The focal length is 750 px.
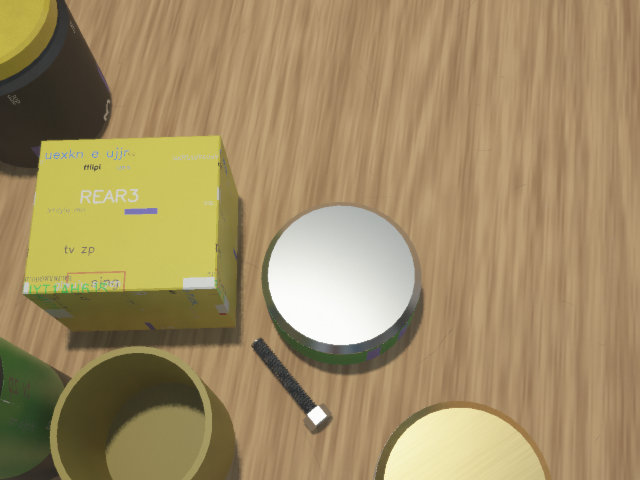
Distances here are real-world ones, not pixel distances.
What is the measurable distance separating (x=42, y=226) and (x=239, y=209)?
0.393ft

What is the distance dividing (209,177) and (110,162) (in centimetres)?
5.1

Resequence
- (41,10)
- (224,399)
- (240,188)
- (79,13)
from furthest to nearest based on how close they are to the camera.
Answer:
1. (79,13)
2. (240,188)
3. (224,399)
4. (41,10)

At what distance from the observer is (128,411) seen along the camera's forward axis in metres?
0.400

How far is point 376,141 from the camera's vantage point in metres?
0.460

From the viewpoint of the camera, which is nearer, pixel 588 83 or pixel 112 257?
pixel 112 257

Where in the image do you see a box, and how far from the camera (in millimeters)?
[134,234], 361 millimeters

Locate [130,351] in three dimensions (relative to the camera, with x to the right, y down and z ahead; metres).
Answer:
(-0.085, 0.050, 0.337)

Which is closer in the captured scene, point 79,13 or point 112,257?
point 112,257

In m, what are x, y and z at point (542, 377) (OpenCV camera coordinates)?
(0.121, 0.075, 0.405)

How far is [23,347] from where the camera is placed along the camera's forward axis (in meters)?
0.418

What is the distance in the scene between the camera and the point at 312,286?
1.280 feet

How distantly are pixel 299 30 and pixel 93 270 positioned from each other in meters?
0.224

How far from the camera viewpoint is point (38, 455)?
348 mm

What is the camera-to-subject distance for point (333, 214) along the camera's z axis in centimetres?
40.5

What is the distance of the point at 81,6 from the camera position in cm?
50.1

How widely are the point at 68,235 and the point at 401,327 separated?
6.77 inches

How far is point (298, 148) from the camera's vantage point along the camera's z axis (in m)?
0.459
